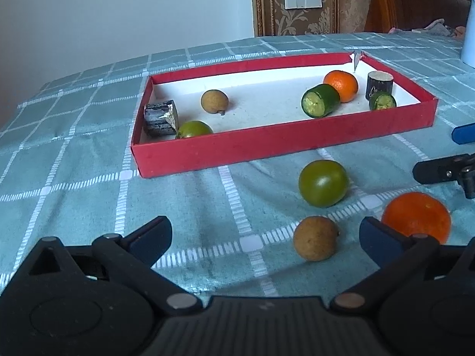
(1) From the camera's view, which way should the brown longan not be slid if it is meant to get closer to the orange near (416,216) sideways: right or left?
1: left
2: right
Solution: 1
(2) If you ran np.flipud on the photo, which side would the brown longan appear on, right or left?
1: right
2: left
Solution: 1
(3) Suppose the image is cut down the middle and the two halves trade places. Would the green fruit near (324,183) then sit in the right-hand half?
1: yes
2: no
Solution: 2
